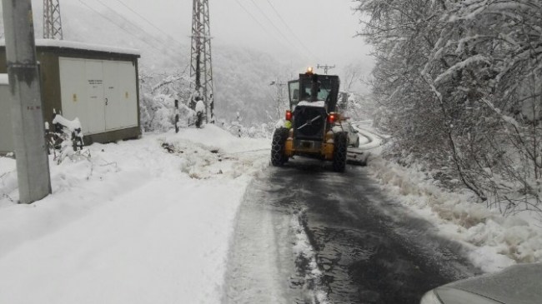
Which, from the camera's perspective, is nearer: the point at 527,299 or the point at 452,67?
the point at 527,299

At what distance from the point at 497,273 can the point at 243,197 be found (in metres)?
5.03

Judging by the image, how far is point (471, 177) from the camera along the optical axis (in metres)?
6.77

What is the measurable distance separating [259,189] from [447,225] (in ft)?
11.8

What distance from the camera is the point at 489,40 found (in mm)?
7012

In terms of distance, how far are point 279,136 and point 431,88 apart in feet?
13.4

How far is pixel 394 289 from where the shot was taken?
3.96m

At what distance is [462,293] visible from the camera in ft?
7.47

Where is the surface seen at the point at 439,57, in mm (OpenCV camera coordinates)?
(3234, -1830, 7527)

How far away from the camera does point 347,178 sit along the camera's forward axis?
9.66 m

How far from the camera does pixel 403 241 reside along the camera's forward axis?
5348mm

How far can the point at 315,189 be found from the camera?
830 centimetres

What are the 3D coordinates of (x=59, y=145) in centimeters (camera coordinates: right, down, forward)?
(-467, -15, 865)

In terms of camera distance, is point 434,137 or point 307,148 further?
point 307,148

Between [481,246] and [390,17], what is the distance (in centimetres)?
864

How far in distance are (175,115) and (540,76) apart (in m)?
11.0

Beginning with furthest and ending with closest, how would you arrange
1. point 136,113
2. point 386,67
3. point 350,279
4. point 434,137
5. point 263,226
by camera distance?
point 386,67 → point 136,113 → point 434,137 → point 263,226 → point 350,279

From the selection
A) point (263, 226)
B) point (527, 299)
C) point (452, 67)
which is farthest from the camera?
point (452, 67)

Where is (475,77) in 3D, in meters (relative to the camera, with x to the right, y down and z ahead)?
(4.06, -1.47, 7.75)

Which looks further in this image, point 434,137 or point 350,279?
point 434,137

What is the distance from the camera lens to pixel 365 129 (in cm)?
3459

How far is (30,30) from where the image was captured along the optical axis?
16.1 feet

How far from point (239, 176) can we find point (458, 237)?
15.7ft
